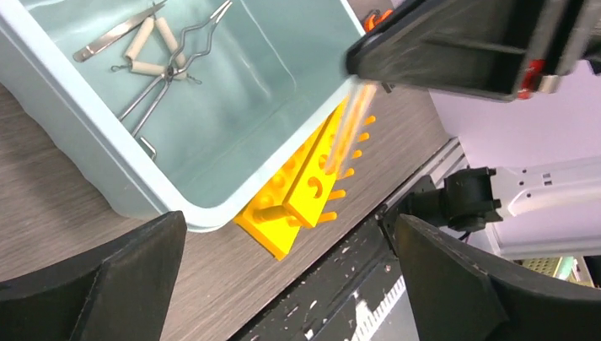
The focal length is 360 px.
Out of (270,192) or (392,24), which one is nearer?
(392,24)

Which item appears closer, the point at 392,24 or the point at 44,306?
the point at 44,306

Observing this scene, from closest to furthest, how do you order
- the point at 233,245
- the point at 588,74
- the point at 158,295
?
the point at 158,295
the point at 233,245
the point at 588,74

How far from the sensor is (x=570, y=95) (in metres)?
0.69

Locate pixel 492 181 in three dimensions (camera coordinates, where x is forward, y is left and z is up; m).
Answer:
(0.516, -0.272, -0.015)

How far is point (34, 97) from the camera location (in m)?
0.24

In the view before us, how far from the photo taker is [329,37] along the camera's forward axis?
1.295 feet

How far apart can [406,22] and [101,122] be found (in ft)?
0.52

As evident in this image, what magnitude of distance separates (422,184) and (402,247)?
0.57 m

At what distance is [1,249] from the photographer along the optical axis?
0.833 feet

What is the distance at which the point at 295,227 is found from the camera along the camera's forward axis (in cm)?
42.8

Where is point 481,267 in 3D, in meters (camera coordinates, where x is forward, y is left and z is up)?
(0.085, -0.042, -0.023)

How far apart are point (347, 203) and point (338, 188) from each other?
28mm

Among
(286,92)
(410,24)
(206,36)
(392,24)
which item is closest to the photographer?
(410,24)

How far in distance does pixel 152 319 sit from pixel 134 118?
10.57 inches

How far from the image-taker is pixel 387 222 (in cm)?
57.4

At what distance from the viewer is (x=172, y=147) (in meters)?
0.36

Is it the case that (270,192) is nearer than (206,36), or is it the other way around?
(270,192)

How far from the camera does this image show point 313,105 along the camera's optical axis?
326 mm

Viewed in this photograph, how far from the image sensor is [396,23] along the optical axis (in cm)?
18.7

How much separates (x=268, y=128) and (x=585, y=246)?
77.6cm

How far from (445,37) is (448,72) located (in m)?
0.02

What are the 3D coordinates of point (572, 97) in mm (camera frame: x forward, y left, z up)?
(684, -511, 137)
